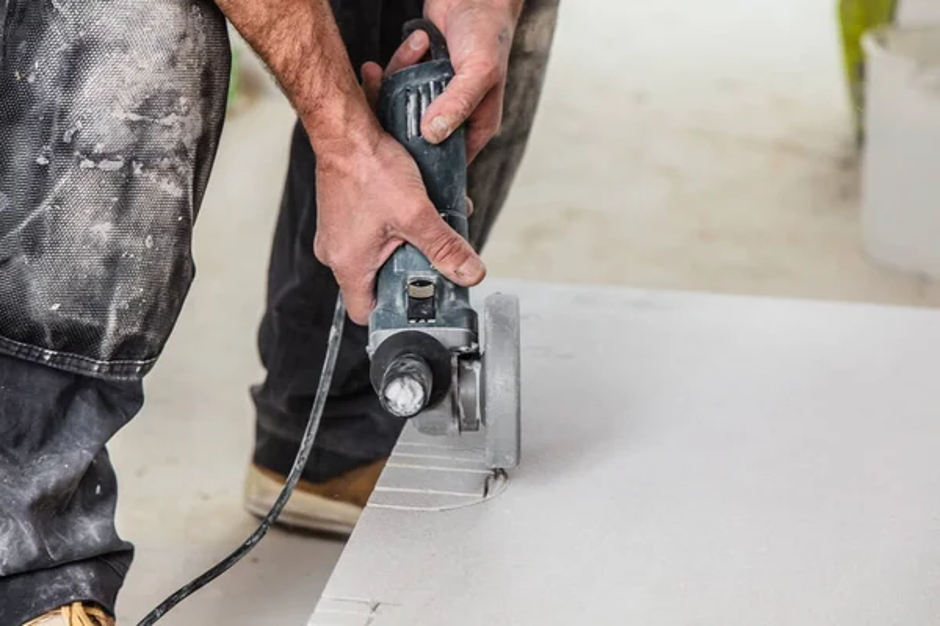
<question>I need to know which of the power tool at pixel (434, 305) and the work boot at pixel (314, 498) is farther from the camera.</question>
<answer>the work boot</answer>
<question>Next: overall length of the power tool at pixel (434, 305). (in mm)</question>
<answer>310mm</answer>
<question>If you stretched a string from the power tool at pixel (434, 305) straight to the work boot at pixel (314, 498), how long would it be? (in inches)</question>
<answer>16.8in</answer>
